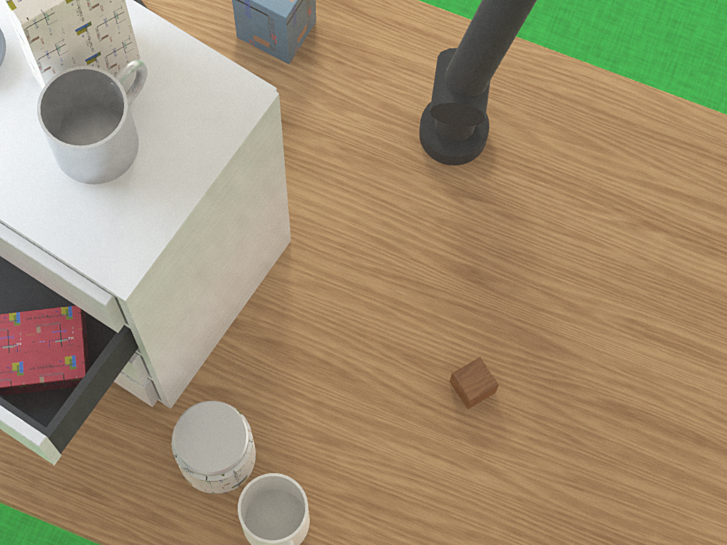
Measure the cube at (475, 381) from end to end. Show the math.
True size: about 4.4 cm
Endpoints: (457, 393), (490, 372)
Size in the image = sqrt((490 - 457)^2 + (393 - 372)^2) = 39 px
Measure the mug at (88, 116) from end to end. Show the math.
True size: about 10.8 cm
Endpoints: (81, 182), (94, 68)
Size in the image = sqrt((94 - 81)^2 + (182 - 68)^2) = 115 px
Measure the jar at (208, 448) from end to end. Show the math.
True size: about 8.5 cm
Endpoints: (176, 459), (251, 434)
Size in the image = sqrt((251 - 176)^2 + (459 - 434)^2) = 79 px
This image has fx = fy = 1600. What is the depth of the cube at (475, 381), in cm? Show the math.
Depth = focal length * true size / size in the image = 1600 * 4.4 / 39 = 180.5 cm
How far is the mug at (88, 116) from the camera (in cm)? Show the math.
Depth = focal length * true size / size in the image = 1600 * 10.8 / 115 = 150.3 cm
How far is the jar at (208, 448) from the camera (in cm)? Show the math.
Depth = focal length * true size / size in the image = 1600 * 8.5 / 79 = 172.2 cm
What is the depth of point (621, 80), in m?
1.975
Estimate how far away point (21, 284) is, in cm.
165.3
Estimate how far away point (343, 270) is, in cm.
189.1
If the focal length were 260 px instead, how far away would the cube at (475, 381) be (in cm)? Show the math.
Depth = focal length * true size / size in the image = 260 * 4.4 / 39 = 29.3 cm
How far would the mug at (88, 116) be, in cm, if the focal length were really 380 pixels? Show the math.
Depth = focal length * true size / size in the image = 380 * 10.8 / 115 = 35.7 cm
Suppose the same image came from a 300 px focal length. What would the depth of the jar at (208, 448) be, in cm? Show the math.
Depth = focal length * true size / size in the image = 300 * 8.5 / 79 = 32.3 cm
